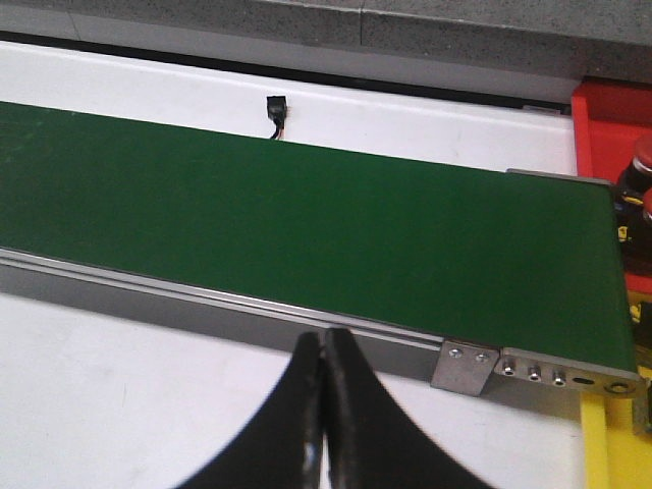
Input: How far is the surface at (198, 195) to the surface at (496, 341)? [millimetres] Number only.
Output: 233
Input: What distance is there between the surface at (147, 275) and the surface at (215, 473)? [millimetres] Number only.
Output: 293
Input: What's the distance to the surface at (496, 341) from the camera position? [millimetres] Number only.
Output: 298
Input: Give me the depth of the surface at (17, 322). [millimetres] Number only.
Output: 401
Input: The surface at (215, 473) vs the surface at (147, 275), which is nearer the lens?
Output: surface at (215, 473)
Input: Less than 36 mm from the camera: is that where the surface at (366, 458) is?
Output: no
